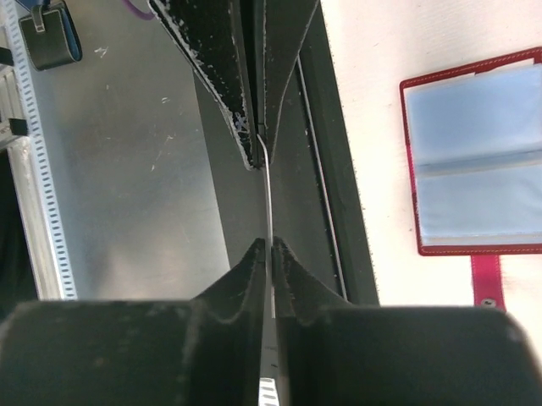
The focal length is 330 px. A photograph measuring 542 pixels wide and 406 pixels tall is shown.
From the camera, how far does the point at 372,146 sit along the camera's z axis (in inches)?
12.26

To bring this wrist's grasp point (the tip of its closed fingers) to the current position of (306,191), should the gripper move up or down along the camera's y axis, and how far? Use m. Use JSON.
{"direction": "up", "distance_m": 0.034}

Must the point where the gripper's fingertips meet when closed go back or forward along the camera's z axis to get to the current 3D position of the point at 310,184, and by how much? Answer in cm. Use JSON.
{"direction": "forward", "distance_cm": 19.2}

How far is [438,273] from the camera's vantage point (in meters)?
0.297

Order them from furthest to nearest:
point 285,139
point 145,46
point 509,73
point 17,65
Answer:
point 17,65 → point 145,46 → point 285,139 → point 509,73

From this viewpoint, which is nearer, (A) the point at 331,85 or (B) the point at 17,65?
(A) the point at 331,85

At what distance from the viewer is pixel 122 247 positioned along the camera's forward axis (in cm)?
48.9

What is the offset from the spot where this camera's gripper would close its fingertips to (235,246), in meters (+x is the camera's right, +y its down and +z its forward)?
(-0.042, 0.029, 0.241)

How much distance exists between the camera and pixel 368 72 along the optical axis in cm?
30.5

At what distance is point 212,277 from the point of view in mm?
415

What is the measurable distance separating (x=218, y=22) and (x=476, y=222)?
269 millimetres

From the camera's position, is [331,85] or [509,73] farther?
[331,85]

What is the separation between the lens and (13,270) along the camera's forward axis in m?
0.674

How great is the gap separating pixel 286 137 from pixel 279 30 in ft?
0.844

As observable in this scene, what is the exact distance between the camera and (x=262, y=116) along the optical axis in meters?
0.117

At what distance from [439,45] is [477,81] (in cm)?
4.4

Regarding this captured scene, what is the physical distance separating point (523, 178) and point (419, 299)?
0.134 meters

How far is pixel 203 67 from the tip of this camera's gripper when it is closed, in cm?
8.2

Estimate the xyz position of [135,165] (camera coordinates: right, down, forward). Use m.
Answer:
(-0.190, -0.058, 0.457)

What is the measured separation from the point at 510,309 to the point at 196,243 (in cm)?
33.3

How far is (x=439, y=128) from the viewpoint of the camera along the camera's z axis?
0.278 metres

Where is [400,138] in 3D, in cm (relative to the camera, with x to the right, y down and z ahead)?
(11.7, -6.3, 29.9)

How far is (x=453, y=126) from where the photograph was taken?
27.3 centimetres

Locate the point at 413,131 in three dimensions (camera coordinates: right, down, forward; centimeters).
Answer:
(12.5, -6.7, 28.9)

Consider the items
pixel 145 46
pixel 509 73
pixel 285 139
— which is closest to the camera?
pixel 509 73

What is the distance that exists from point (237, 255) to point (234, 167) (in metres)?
0.103
